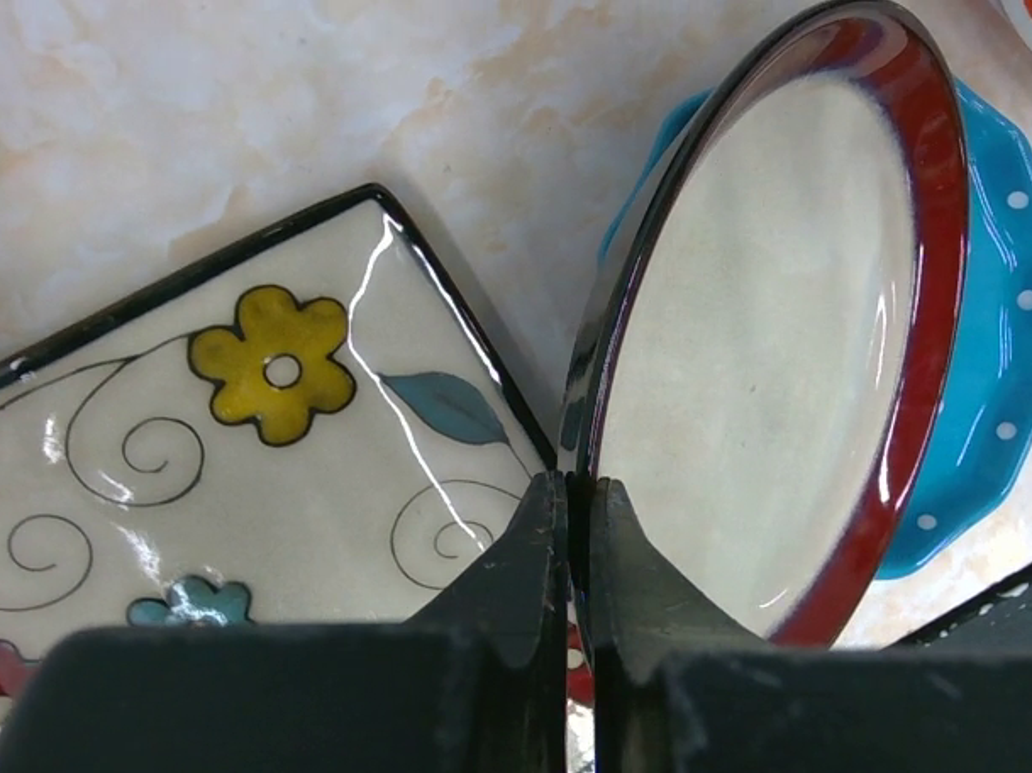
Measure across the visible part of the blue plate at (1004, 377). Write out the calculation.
Real span ≈ 15.4 cm
Edge pixels: (960, 535), (1025, 137)
Span in the image = √((1025 - 960)² + (535 - 137)²) = 403 px
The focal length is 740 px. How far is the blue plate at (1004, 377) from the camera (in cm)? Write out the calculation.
Distance = focal length · real span / span in the image = 740 · 15.4 / 403 = 28.3 cm
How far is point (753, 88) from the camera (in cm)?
15.3
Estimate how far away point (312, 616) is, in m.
0.24
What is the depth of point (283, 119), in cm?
22.7
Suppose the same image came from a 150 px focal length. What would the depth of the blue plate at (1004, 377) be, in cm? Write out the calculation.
Distance = focal length · real span / span in the image = 150 · 15.4 / 403 = 5.7 cm
